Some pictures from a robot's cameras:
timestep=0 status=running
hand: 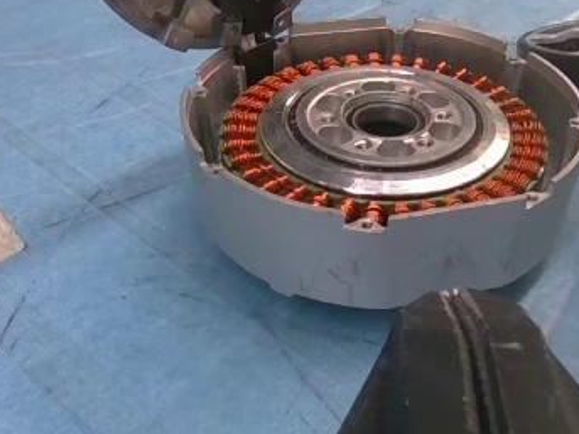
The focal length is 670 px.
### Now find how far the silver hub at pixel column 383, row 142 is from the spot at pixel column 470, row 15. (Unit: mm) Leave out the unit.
150

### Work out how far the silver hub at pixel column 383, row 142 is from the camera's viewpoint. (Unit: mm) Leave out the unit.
153

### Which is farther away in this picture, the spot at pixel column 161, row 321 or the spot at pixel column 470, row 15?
spot at pixel column 470, row 15

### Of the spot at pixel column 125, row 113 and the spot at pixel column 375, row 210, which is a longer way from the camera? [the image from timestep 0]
spot at pixel column 125, row 113

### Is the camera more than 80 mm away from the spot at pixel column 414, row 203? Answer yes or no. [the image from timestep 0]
yes

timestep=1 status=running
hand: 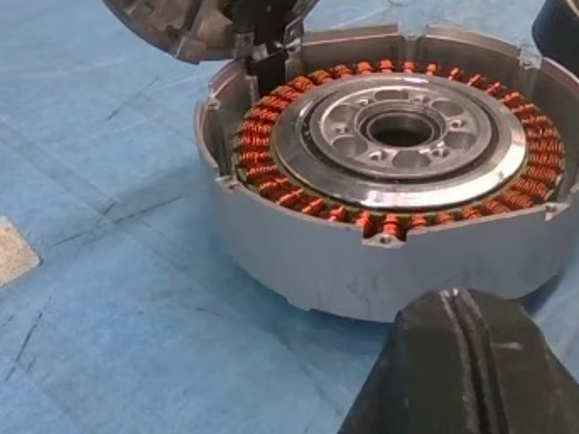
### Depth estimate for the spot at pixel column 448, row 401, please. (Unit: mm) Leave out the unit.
67

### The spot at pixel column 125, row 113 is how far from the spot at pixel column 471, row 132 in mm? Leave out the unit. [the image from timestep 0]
116

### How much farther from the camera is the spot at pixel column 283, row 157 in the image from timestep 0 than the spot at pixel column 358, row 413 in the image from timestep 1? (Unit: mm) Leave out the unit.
76

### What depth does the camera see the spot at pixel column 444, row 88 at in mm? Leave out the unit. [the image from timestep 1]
175

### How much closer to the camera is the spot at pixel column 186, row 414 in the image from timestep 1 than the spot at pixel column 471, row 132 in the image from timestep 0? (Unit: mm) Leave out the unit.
22

